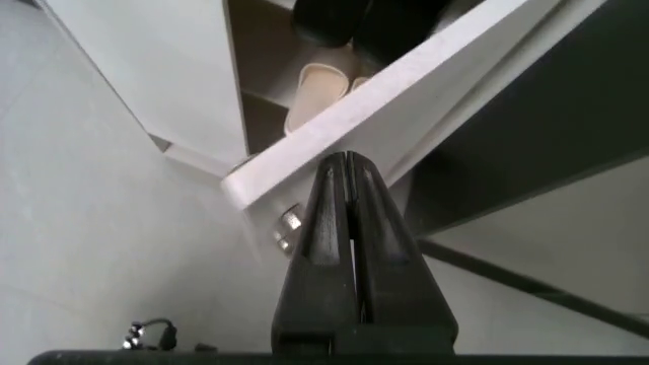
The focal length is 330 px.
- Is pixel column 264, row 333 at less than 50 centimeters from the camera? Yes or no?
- No.
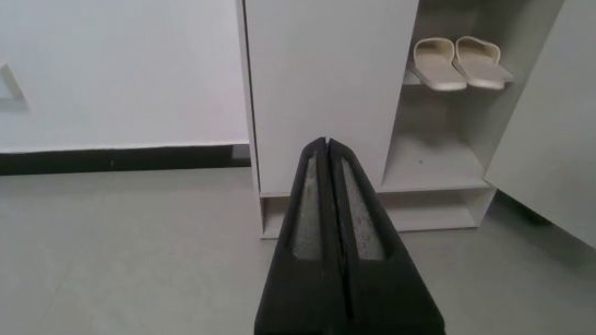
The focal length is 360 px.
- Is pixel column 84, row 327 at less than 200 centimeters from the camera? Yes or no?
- Yes.
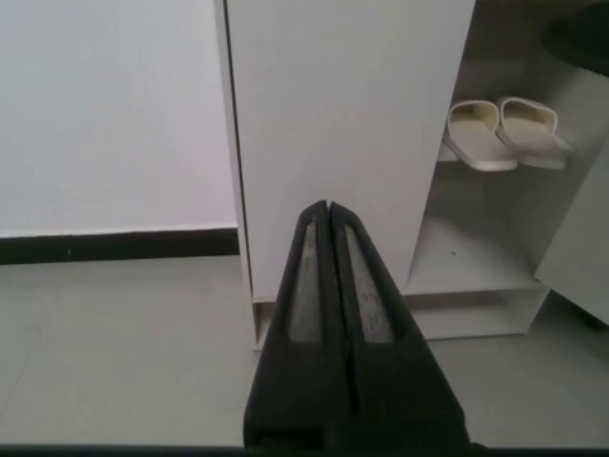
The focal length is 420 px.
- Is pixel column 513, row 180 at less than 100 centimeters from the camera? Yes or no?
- Yes.
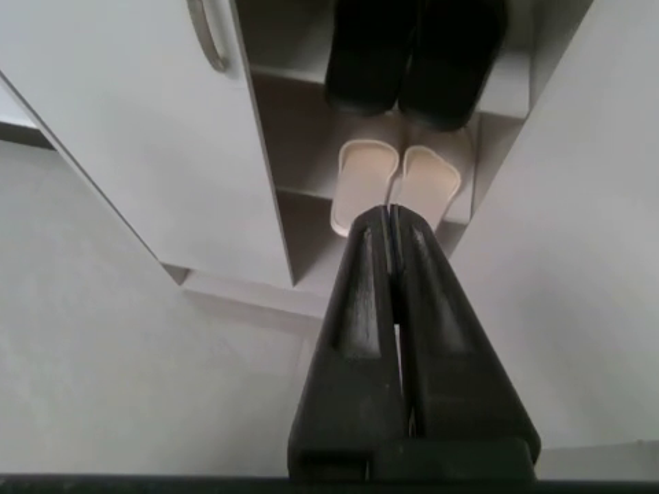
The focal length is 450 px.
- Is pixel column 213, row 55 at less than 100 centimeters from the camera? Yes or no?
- Yes.
